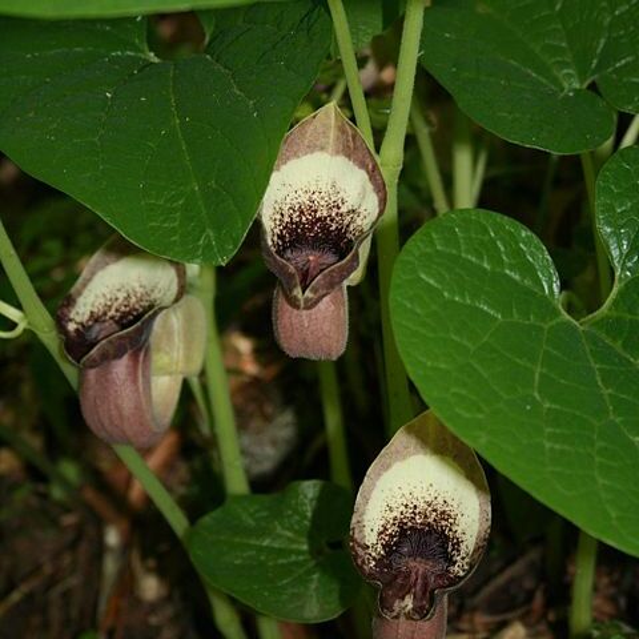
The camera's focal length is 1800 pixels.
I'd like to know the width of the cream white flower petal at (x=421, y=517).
22 mm
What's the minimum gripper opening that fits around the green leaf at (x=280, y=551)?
27 mm
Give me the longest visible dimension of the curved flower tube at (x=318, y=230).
43 mm
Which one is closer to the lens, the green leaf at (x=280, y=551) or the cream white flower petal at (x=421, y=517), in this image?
the cream white flower petal
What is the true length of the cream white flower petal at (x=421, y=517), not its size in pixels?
33 mm
